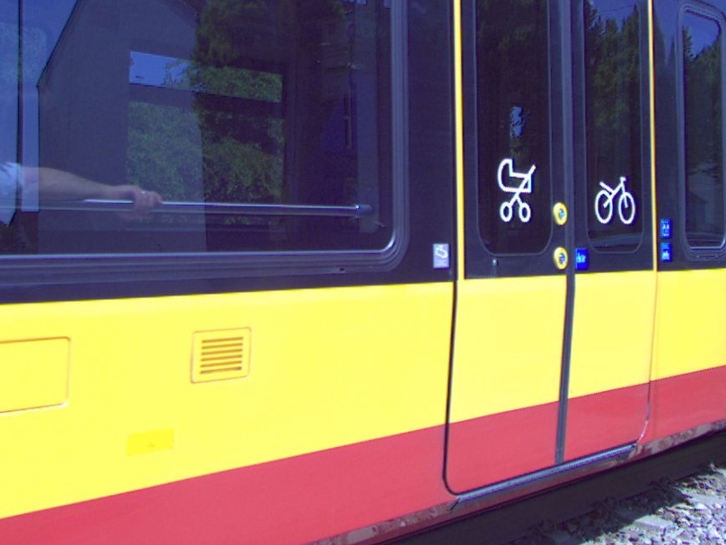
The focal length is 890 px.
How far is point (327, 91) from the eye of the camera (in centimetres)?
294

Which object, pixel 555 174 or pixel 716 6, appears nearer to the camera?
pixel 555 174

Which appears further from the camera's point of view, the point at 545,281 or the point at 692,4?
the point at 692,4

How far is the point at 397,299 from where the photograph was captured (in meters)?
3.07

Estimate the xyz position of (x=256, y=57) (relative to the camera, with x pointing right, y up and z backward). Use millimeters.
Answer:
(-454, 877, -3708)

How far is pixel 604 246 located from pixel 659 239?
55 cm

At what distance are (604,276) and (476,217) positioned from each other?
1.00 meters

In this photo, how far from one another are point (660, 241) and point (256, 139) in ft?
6.58

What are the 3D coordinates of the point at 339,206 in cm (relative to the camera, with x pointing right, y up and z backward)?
(-8, 21, -292)

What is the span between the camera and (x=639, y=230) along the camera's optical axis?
4.22 meters

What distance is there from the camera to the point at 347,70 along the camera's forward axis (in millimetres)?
2883

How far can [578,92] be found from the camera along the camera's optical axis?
389 centimetres

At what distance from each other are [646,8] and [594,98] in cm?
45

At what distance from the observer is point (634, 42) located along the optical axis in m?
4.21

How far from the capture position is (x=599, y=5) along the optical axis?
4279 millimetres

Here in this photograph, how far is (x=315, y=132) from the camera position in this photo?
9.90 ft

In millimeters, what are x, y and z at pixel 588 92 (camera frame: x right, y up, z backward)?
(1085, 848, -4464)

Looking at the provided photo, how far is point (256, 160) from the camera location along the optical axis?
3.71 m

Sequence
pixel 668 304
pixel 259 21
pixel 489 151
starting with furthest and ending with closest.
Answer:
1. pixel 668 304
2. pixel 259 21
3. pixel 489 151

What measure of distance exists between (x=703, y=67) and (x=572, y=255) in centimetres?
171

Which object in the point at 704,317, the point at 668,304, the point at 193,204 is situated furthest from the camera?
the point at 704,317

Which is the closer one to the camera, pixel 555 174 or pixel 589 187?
pixel 555 174

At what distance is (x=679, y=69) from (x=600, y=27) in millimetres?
440
